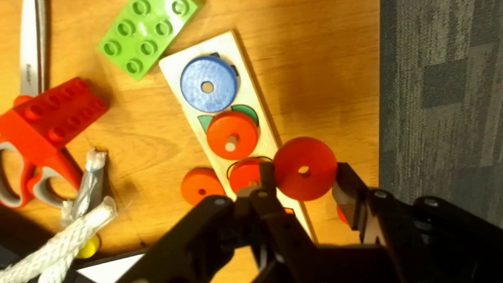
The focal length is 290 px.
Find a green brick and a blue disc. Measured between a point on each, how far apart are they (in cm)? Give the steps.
Green brick: pixel (147, 35), depth ≈ 17.1 cm
Blue disc: pixel (195, 80), depth ≈ 18.0 cm
Difference in the image plane ≈ 3.7 cm
Depth difference = 18.0 - 17.1 = 0.9 cm
Total distance = √(difference in the image plane² + depth difference²) = √(3.7² + 0.9²) = 3.8 cm
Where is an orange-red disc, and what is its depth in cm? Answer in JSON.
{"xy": [302, 153], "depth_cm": 15.2}
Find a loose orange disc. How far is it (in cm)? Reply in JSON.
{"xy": [199, 181], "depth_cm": 23.3}
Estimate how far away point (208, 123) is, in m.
0.204
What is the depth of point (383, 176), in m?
1.283
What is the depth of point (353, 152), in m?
0.233
